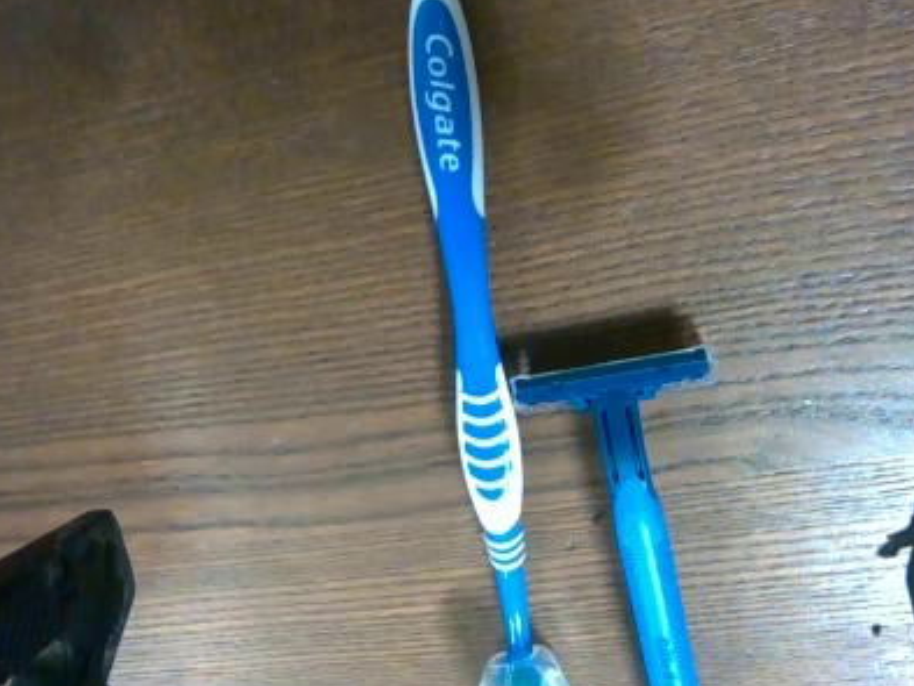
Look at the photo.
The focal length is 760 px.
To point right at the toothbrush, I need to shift 1 cm to the left and 5 cm up.
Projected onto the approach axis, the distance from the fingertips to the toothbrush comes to 8 cm.
